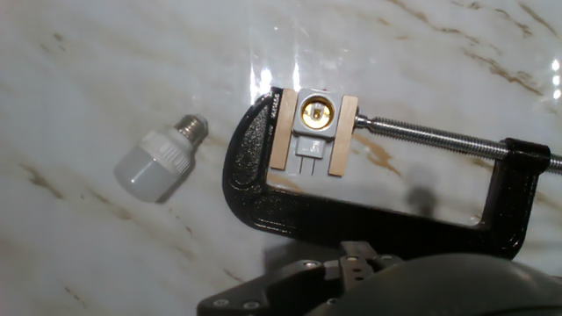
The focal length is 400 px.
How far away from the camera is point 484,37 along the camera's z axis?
1.284 ft

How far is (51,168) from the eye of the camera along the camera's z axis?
1.289 feet

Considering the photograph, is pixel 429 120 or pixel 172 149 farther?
pixel 429 120

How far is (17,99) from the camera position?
0.39 metres

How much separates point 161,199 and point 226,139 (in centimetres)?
8.9

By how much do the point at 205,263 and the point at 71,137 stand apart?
181 mm

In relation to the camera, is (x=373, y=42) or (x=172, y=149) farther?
(x=373, y=42)

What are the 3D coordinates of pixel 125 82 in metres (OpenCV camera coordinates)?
(-0.159, -0.076, 0.391)

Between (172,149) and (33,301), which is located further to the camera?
(33,301)

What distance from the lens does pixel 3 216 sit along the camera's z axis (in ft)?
1.29

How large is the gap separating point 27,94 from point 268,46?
24.1cm

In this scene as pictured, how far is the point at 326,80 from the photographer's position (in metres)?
0.39

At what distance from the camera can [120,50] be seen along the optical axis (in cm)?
39.1

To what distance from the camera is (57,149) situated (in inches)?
15.45

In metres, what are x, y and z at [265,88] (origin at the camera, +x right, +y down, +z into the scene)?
(-0.021, -0.071, 0.392)

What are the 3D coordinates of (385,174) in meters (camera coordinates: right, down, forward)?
(0.099, 0.014, 0.395)

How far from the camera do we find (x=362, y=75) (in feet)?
1.28

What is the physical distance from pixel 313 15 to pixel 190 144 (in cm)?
17.4

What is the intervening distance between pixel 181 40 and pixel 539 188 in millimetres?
382

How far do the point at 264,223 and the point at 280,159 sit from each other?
0.209 feet

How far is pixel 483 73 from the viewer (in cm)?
39.2
